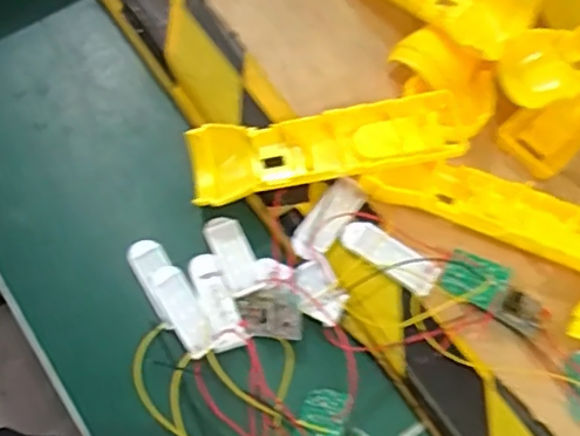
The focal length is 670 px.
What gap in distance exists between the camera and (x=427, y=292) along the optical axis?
39.5 cm

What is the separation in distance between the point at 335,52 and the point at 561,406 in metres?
0.260

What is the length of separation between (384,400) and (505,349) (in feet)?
0.238

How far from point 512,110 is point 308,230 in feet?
0.499

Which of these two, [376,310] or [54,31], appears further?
[54,31]

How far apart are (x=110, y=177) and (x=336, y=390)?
0.190 m

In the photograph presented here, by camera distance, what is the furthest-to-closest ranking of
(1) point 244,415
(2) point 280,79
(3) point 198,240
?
1. (2) point 280,79
2. (3) point 198,240
3. (1) point 244,415

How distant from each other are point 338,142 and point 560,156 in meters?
0.140

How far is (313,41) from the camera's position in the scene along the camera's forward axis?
465 millimetres

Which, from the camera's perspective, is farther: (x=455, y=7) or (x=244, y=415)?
(x=455, y=7)

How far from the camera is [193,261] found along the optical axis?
1.309ft

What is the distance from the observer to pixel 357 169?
0.403m

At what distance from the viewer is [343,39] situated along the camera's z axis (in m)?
0.471

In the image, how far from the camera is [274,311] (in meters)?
0.382

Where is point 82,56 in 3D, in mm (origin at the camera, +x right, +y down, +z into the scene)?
(-141, -110, 447)

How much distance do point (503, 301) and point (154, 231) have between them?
0.677 feet

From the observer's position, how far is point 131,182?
42.0 centimetres

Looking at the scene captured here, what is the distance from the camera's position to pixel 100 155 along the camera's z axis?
0.426m

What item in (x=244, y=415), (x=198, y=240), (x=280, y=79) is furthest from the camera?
(x=280, y=79)

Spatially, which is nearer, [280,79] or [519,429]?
[519,429]

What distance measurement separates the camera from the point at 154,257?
1.320ft

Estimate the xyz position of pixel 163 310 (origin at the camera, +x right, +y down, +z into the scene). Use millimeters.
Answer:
(-74, 53, 388)

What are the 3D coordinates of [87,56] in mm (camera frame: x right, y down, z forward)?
(-138, -110, 448)
